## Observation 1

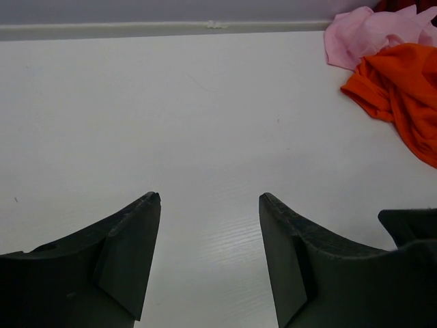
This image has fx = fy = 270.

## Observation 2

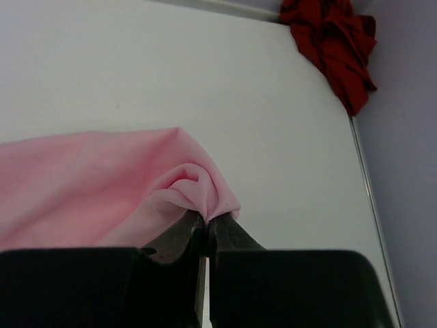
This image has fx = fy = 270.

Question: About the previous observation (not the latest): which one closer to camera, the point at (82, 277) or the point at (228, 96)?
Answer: The point at (82, 277).

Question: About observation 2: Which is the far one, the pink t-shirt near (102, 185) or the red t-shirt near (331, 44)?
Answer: The red t-shirt.

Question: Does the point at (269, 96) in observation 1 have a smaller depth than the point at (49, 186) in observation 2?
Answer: No.

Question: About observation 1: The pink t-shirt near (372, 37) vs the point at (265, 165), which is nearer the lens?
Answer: The point at (265, 165).

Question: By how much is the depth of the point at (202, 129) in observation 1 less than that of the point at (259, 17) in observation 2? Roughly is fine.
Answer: 15 centimetres.

